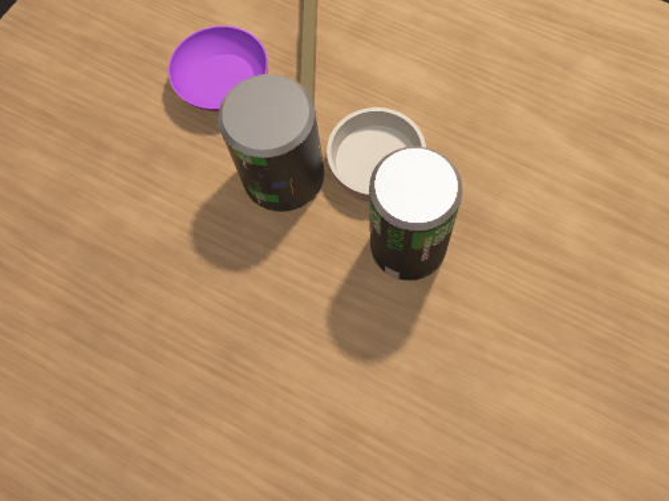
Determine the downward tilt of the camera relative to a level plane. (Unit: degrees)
70
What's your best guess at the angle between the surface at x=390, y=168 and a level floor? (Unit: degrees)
0
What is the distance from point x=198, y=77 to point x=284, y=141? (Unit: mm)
195
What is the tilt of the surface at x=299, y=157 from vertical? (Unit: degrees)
0
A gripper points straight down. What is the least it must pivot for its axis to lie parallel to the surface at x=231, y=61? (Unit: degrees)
89
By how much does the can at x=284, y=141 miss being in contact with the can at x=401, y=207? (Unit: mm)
60
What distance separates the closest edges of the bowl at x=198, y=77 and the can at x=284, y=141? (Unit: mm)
36
